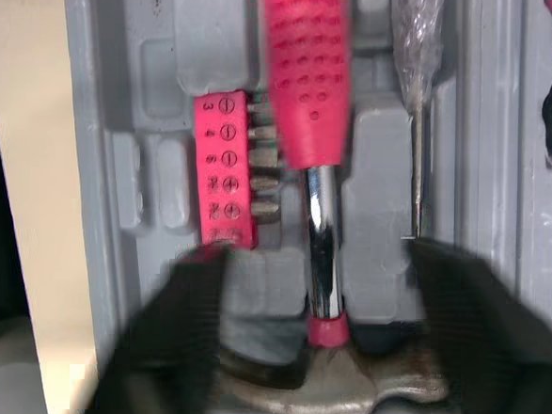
| sensor-to-point column 8, row 15 distance | 14.0 centimeters |
| sensor-to-point column 370, row 374 distance | 11.2 centimeters |
| sensor-to-point column 12, row 71 distance | 14.1 centimeters |
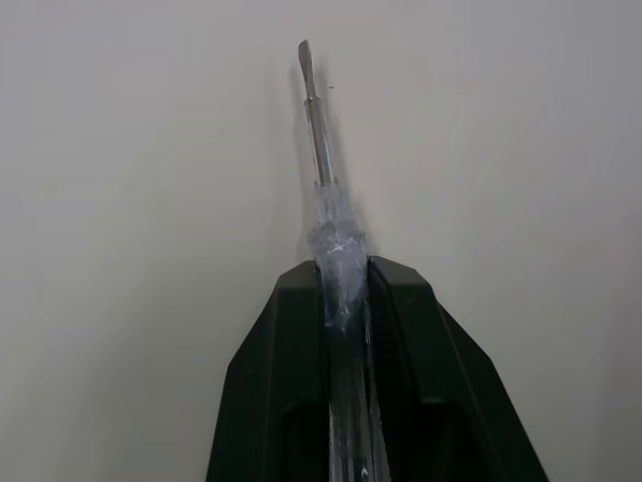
| sensor-to-point column 229, row 278 distance | 10.6 centimeters |
| sensor-to-point column 457, row 259 distance | 10.5 centimeters |
| sensor-to-point column 404, row 309 distance | 7.0 centimeters |
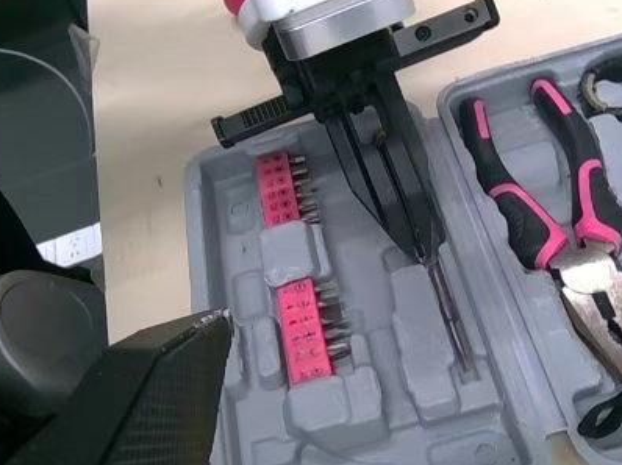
| sensor-to-point column 421, row 234 distance | 25.0 centimeters |
| sensor-to-point column 369, row 31 distance | 20.2 centimeters |
| sensor-to-point column 252, row 457 distance | 23.1 centimeters |
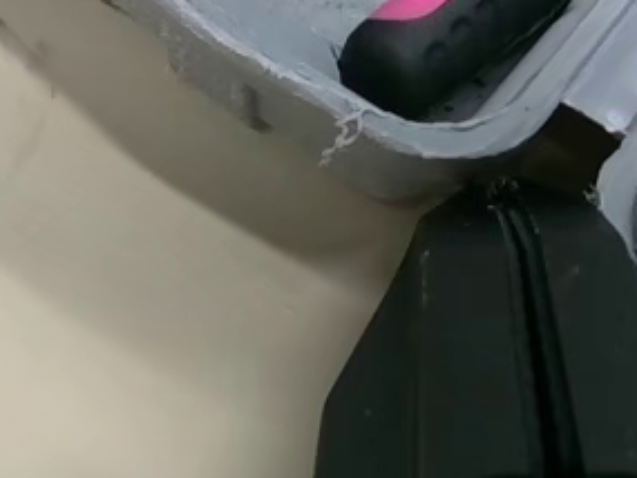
| sensor-to-point column 468, row 54 distance | 9.5 centimeters |
| sensor-to-point column 146, row 168 distance | 11.1 centimeters |
| sensor-to-point column 224, row 173 distance | 11.2 centimeters |
